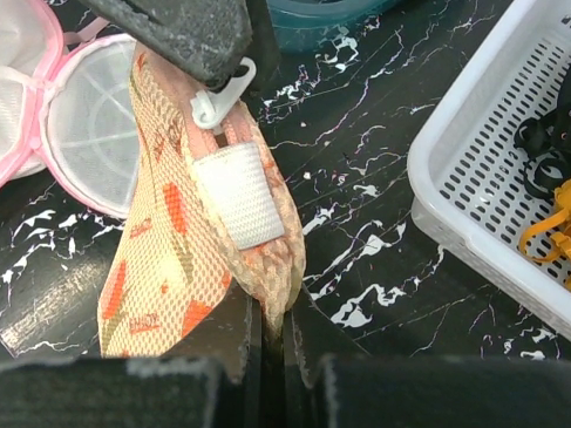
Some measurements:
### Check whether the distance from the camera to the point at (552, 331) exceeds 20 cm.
yes

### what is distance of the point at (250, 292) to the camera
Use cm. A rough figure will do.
Looks like 11 cm.

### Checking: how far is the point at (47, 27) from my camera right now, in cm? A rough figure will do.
About 35 cm.

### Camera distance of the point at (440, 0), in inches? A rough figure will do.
19 in, roughly.

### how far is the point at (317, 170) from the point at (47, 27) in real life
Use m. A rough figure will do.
Approximately 0.24 m.

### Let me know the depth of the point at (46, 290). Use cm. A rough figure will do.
Looks like 33 cm.

